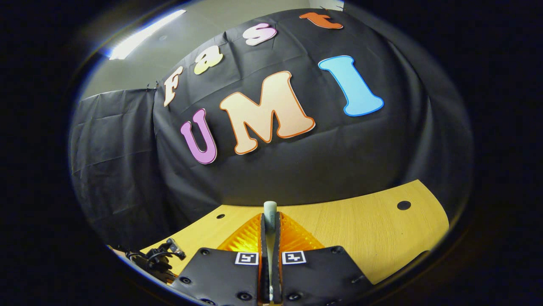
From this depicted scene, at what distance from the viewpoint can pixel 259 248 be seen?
73mm

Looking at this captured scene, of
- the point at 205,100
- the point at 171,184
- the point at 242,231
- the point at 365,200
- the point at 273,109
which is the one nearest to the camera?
the point at 242,231

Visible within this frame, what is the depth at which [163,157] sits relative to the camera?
909 millimetres

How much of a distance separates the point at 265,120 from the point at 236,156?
0.241 metres

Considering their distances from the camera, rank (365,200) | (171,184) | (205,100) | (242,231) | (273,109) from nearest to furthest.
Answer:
(242,231) → (365,200) → (273,109) → (205,100) → (171,184)

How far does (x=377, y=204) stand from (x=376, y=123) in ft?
1.090

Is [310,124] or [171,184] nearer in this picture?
[310,124]

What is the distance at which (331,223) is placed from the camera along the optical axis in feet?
1.221

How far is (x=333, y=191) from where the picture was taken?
505mm

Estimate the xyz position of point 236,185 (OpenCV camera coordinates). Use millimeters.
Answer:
(-183, 170, 685)

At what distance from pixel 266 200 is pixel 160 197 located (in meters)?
1.014

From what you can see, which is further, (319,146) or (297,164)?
(297,164)

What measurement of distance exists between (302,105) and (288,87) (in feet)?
0.357

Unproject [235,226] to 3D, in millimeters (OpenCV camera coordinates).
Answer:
(-163, 360, 540)

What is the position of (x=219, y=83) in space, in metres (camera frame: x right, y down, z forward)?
(-0.281, -0.455, 0.598)

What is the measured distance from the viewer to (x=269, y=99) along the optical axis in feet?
1.735

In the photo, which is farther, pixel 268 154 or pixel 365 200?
pixel 268 154

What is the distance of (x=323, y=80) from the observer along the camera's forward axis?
0.434m

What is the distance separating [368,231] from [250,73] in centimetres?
84.0

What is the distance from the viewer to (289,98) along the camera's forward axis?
499 millimetres

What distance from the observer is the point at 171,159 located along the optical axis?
866 mm

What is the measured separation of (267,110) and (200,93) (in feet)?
1.538

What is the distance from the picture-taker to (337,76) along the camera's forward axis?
1.325 ft
